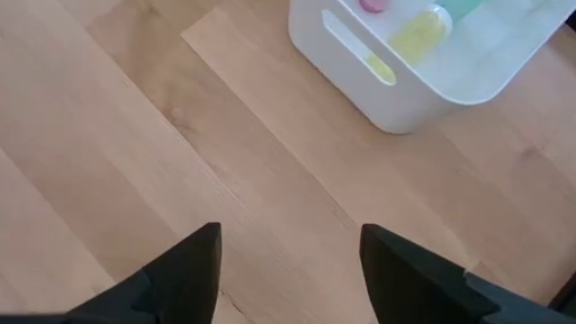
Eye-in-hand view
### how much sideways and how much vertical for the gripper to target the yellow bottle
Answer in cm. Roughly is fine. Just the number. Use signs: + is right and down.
[10, -7]

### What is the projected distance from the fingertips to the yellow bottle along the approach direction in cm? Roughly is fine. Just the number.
18

